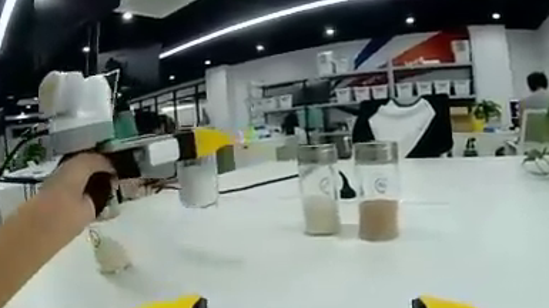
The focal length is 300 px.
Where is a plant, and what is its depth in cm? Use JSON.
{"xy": [488, 110], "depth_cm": 267.6}
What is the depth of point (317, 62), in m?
5.475
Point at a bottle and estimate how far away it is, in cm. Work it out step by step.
Position in the image: (377, 158)
Opposite edges: (358, 192), (399, 189)
Apparent size = √((399 − 358)² + (192 − 189)²) = 41 px
Actual size ≈ 5.2 cm
Distance from the camera = focal length × actual size / apparent size = 300 × 5.2 / 41 = 38.0 cm
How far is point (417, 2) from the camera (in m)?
4.227
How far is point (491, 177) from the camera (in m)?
0.654
